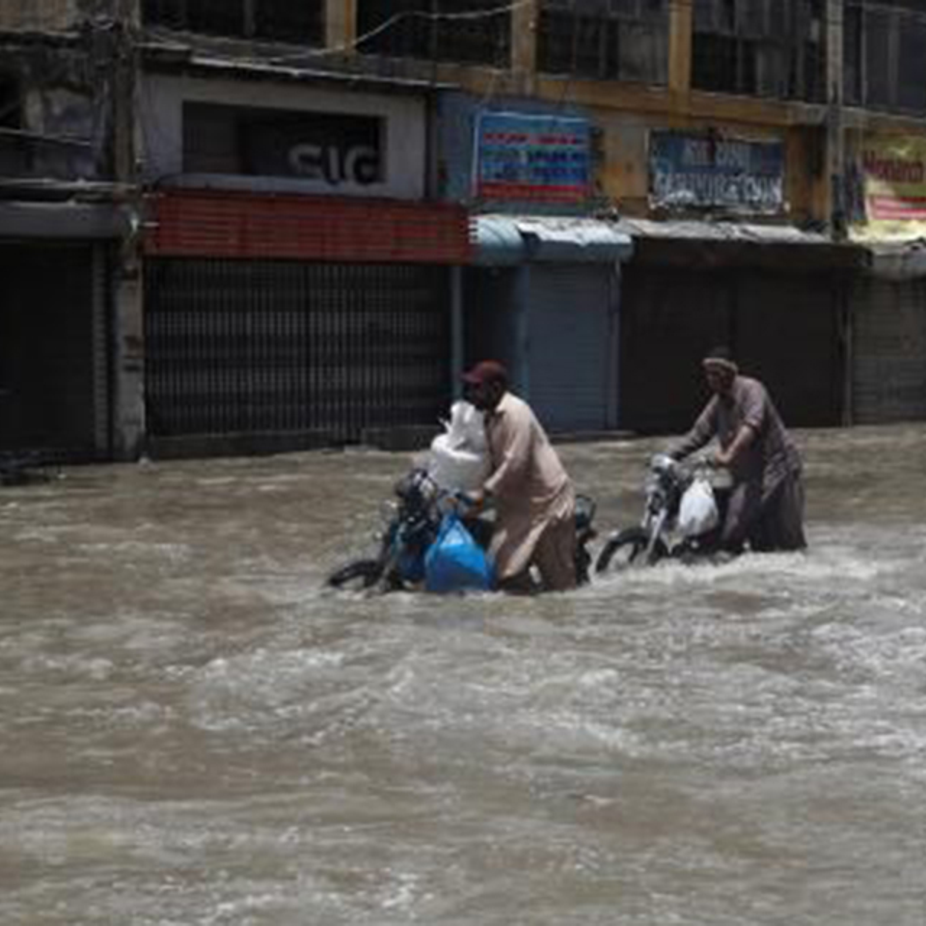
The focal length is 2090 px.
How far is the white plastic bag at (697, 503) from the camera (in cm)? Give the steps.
Endpoints: (697, 477), (697, 535)
Real span ≈ 34.4 cm
Span in pixels = 535 − 477 = 58 px
Distance from the camera = focal length × real span / span in pixels = 2090 × 34.4 / 58 = 1239.6 cm
